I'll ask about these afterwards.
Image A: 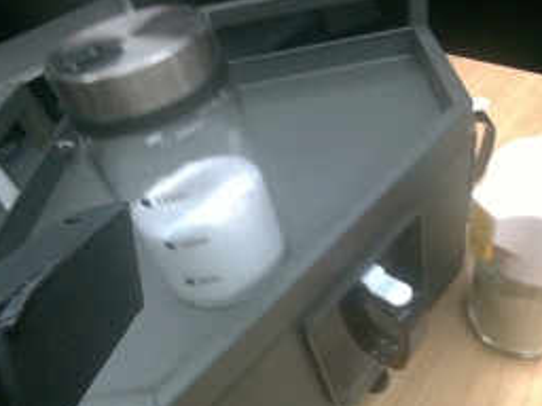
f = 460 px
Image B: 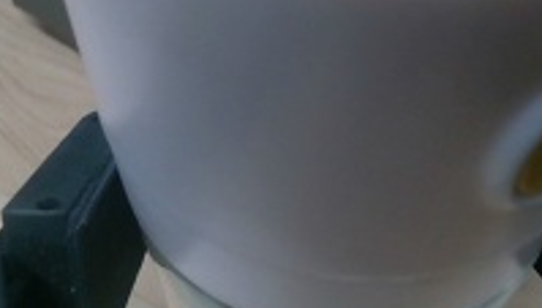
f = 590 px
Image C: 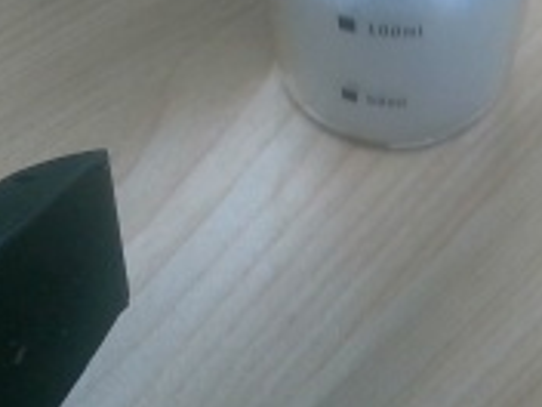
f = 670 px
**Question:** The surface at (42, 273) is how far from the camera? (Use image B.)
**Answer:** 6.9 cm

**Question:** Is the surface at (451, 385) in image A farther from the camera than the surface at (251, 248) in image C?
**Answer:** Yep

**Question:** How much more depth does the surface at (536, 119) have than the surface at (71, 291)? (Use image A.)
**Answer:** 34.3 cm

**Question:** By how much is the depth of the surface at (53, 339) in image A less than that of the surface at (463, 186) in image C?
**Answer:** 7.1 cm

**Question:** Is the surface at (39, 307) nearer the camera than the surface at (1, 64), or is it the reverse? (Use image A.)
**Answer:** The surface at (39, 307)

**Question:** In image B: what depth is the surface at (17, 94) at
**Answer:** 19.9 cm

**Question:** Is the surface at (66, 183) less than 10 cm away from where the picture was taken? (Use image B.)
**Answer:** Yep

